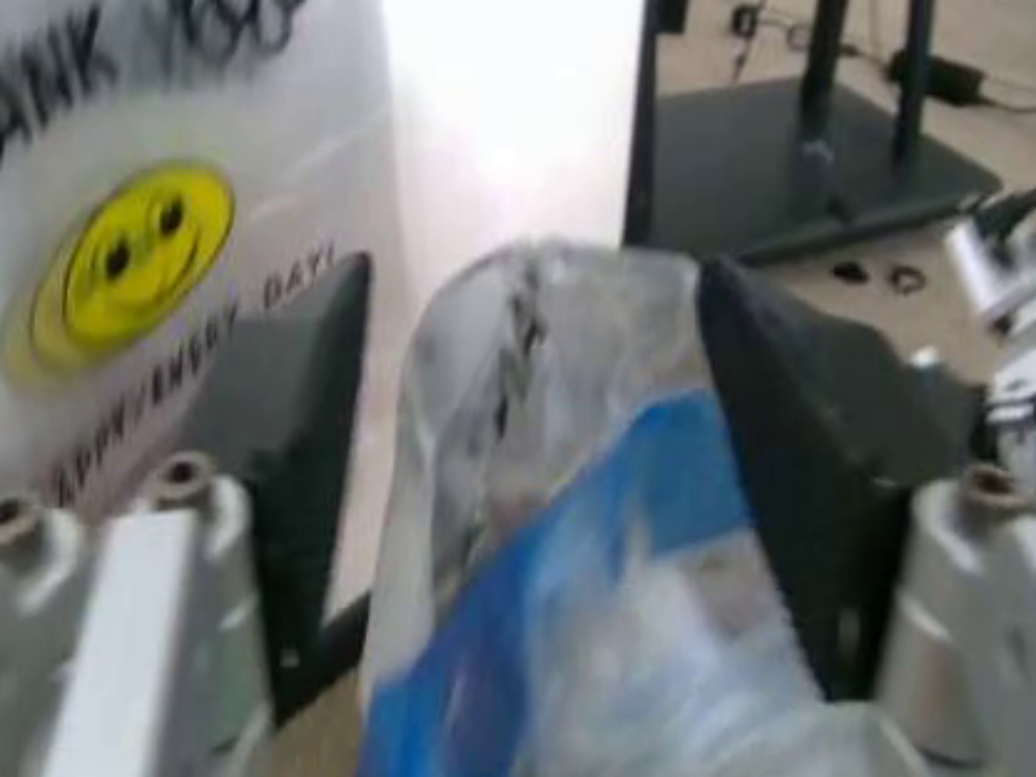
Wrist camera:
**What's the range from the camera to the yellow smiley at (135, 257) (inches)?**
Looks like 16.7 in.

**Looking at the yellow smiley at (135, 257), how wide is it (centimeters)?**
I'd estimate 6.2 cm.

